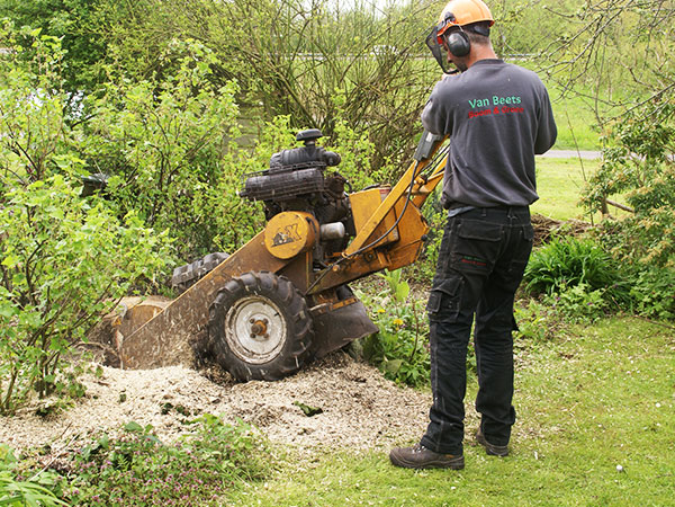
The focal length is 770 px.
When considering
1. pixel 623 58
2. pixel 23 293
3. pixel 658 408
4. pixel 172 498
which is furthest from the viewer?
pixel 623 58

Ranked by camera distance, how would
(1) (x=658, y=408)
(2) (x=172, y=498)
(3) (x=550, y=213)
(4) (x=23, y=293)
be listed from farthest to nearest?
(3) (x=550, y=213) > (1) (x=658, y=408) > (4) (x=23, y=293) > (2) (x=172, y=498)

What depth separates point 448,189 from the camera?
4281mm

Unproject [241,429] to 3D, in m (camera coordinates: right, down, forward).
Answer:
(-0.54, 0.99, 4.29)

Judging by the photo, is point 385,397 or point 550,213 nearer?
point 385,397

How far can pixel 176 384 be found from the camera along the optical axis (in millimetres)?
5238

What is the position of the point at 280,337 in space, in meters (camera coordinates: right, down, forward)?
(-0.43, 0.63, 5.74)

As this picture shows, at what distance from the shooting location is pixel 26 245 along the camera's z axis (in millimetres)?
4008

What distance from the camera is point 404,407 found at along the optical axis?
5.28 metres

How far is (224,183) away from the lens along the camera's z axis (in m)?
7.44

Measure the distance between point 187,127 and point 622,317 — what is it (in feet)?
15.1

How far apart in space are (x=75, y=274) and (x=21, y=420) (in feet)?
3.08

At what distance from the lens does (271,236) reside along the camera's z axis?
226 inches

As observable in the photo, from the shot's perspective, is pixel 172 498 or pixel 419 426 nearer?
pixel 172 498

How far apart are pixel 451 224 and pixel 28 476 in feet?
8.29

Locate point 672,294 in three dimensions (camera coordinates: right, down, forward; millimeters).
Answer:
(3236, 397, 7406)

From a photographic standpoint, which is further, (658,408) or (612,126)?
(612,126)

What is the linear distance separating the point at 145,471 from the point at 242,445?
1.79ft

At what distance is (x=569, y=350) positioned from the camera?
6.88 metres

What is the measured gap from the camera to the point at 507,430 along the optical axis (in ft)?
14.8

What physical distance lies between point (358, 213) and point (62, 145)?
236 centimetres

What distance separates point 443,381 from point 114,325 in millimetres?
3580

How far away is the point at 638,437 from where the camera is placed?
15.8ft
